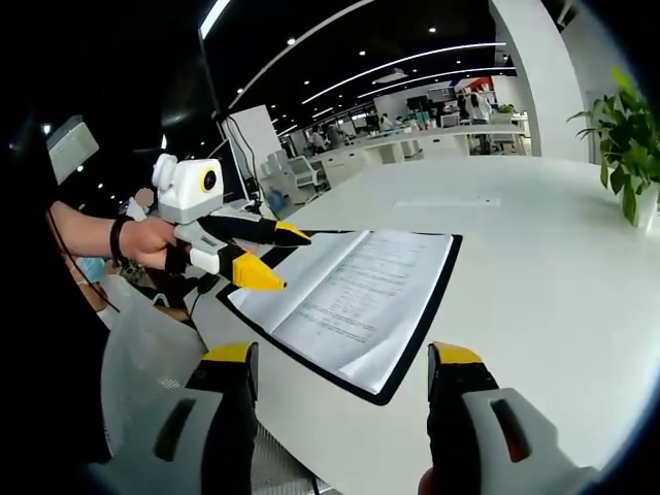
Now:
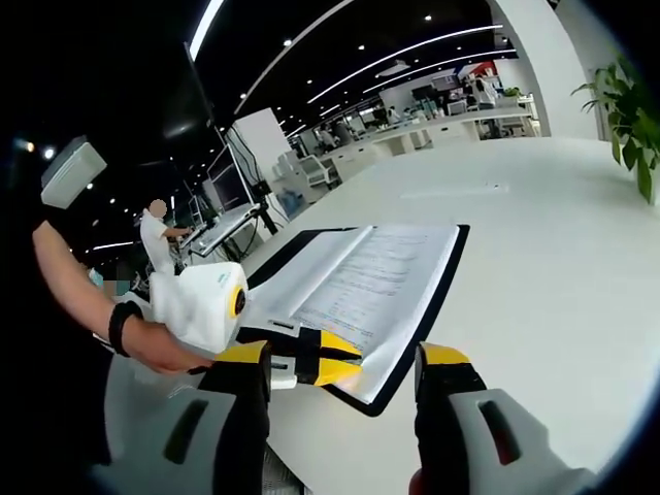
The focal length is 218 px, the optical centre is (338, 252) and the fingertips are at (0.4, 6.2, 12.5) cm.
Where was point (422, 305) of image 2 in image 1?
[421, 306]
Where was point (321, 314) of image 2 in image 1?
[322, 309]
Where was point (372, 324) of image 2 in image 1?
[375, 320]
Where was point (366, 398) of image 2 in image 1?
[373, 388]
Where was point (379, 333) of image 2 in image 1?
[382, 329]
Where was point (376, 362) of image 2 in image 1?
[381, 355]
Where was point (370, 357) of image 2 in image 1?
[374, 350]
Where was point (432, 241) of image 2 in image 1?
[430, 249]
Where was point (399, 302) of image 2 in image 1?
[401, 302]
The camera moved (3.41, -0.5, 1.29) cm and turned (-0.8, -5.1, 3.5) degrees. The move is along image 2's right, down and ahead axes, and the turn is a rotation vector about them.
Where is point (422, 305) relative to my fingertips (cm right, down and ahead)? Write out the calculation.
Match in image 1: (421, 306)
Lens distortion: small
Without the rotation = (421, 306) rotated by (0.8, 5.1, -3.5) degrees = (447, 299)
Parallax in x = 447 - 422 = 25 px
Pixels from centre = 447 - 338 = 109 px
Depth = (focal length * move right - pixels from centre * move ahead) / parallax = (218 * 3.41 - 109 * 1.29) / 25 = (743.38 - 140.61) / 25 = 602.77 / 25 = 24.1 cm
Right of the camera: about 10.0 cm
Down from the camera: about 6.4 cm
Offset = (right, down, depth) - fingertips = (10.0, 6.4, 24.1) - (0.4, 6.2, 12.5) = (9.6, 0.2, 11.6) cm
Is that point where the fingertips would close? no
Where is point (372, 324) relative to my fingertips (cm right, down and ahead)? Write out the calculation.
Match in image 1: (375, 320)
Lens distortion: small
Without the rotation = (375, 320) rotated by (0.8, 5.1, -3.5) degrees = (399, 315)
Parallax in x = 399 - 372 = 27 px
Pixels from centre = 399 - 338 = 61 px
Depth = (focal length * move right - pixels from centre * move ahead) / parallax = (218 * 3.41 - 61 * 1.29) / 27 = (743.38 - 78.69) / 27 = 664.69 / 27 = 24.6 cm
Right of the camera: about 4.0 cm
Down from the camera: about 8.5 cm
Offset = (right, down, depth) - fingertips = (4.0, 8.5, 24.6) - (0.4, 6.2, 12.5) = (3.6, 2.3, 12.1) cm
Is that point where the fingertips would close? no
